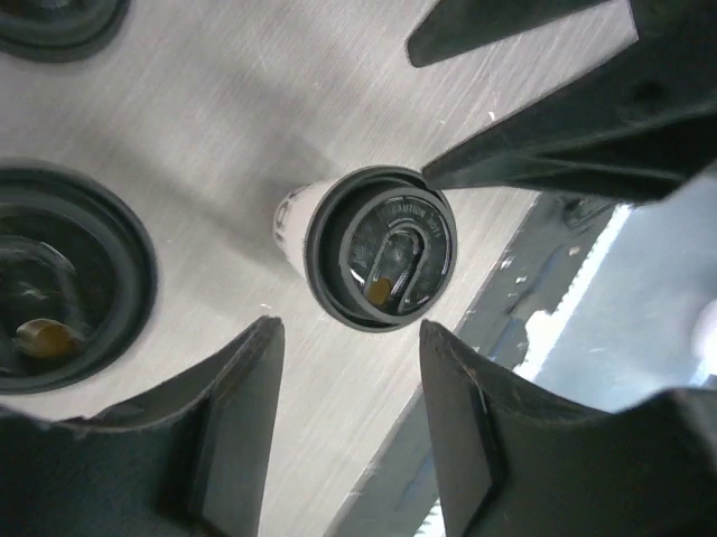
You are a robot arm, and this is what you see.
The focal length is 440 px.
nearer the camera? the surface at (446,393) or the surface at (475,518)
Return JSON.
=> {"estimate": "surface at (475,518)"}
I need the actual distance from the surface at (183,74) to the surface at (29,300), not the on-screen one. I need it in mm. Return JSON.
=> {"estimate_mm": 171}
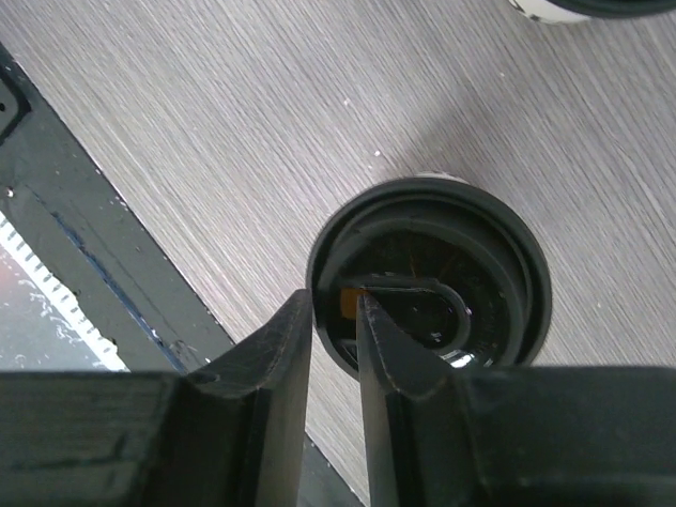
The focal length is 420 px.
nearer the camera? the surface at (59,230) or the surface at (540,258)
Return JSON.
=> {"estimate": "surface at (540,258)"}
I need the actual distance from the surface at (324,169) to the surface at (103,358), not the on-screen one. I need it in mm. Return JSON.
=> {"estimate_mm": 264}
